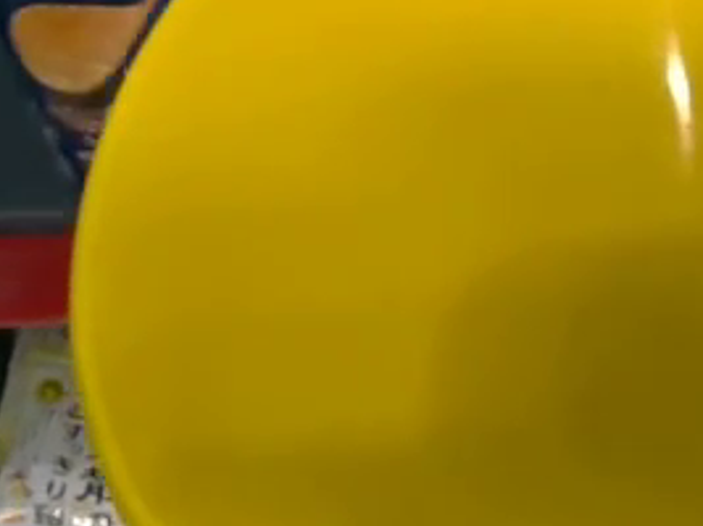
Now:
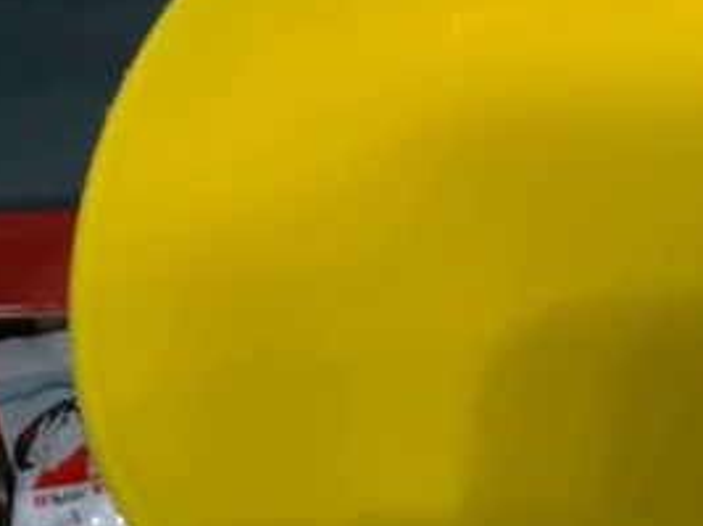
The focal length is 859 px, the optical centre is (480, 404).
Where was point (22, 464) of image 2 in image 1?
out of view
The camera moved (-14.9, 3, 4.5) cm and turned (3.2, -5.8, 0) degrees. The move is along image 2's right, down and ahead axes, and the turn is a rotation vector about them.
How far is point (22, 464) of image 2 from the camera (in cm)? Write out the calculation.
In image 1: out of view, so can't triangulate
Depth ≈ 68.7 cm
